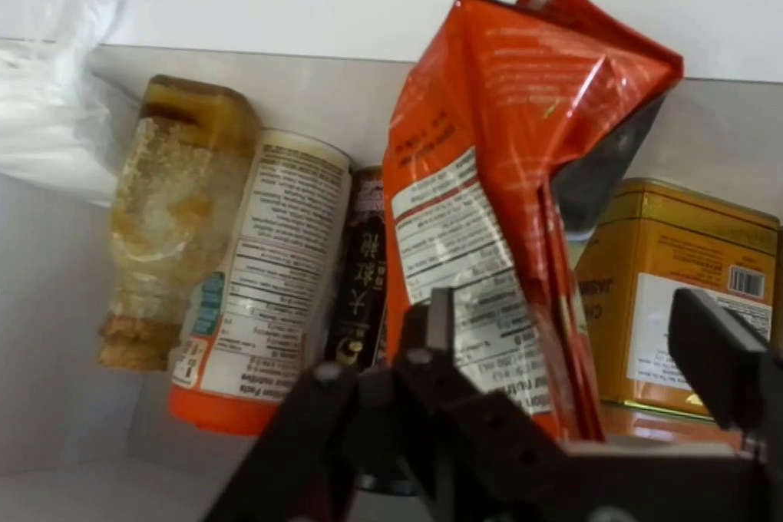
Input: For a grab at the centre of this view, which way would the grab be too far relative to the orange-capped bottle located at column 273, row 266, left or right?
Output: right
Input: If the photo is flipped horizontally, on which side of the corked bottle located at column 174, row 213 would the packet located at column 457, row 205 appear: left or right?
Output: left
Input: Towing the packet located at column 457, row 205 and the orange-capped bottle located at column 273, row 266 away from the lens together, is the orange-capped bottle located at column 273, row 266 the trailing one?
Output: no
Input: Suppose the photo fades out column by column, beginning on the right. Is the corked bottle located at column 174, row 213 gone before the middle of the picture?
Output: no
